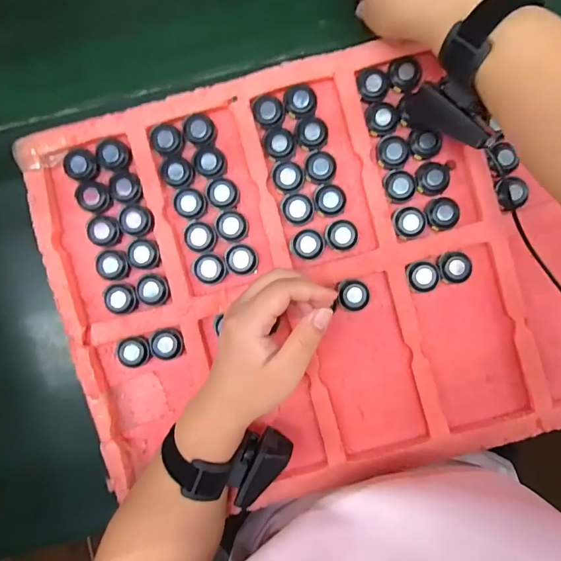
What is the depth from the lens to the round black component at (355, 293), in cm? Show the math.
Edges: (338, 295), (369, 295)
True size across the line of sight ≈ 2.9 cm
Apparent size = 369 - 338 = 31 px
Focal length ≈ 410 px
Depth = focal length × true size / apparent size = 410 × 2.9 / 31 = 38.4 cm
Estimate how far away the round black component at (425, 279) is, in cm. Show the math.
Edges: (407, 277), (439, 277)
True size across the line of sight ≈ 3.0 cm
Apparent size = 439 - 407 = 32 px
Depth = focal length × true size / apparent size = 410 × 3.0 / 32 = 38.4 cm
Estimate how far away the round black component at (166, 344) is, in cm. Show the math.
Edges: (149, 344), (183, 344)
True size across the line of sight ≈ 3.1 cm
Apparent size = 183 - 149 = 34 px
Depth = focal length × true size / apparent size = 410 × 3.1 / 34 = 37.4 cm
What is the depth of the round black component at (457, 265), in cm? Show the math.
Edges: (439, 266), (472, 266)
True size across the line of sight ≈ 3.0 cm
Apparent size = 472 - 439 = 33 px
Depth = focal length × true size / apparent size = 410 × 3.0 / 33 = 37.3 cm
